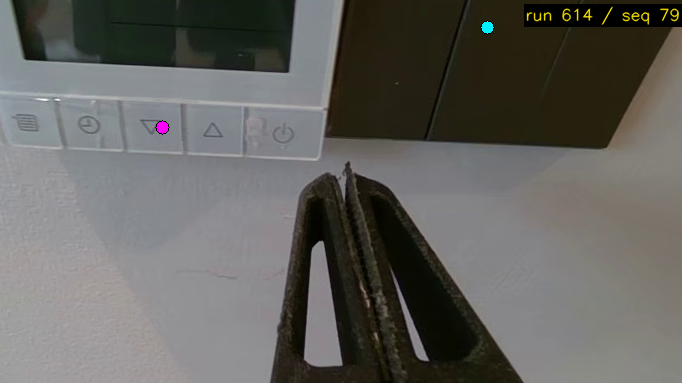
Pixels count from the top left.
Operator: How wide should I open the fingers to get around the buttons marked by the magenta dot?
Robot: 15 millimeters
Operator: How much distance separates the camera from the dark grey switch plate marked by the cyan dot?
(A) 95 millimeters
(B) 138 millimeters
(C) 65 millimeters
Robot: (B) 138 millimeters
